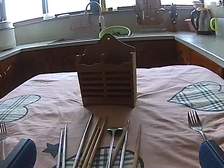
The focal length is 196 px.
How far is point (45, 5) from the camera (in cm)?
209.2
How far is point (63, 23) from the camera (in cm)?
201.3
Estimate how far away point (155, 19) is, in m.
1.799
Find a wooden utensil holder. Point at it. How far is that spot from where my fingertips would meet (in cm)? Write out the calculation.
Where the fingertips would meet: pixel (118, 136), depth ≈ 12.9 cm
Wooden utensil holder: pixel (107, 74), depth ≈ 45.9 cm
Forward = object depth - fingertip depth = 45.9 - 12.9 = 33.0 cm
Right of the fingertips ≈ -2.3 cm
Down from the fingertips ≈ -5.8 cm
Straight-line distance = sqrt(forward^2 + right^2 + down^2) = sqrt(33.0^2 + (-2.3)^2 + (-5.8)^2) = 33.6 cm
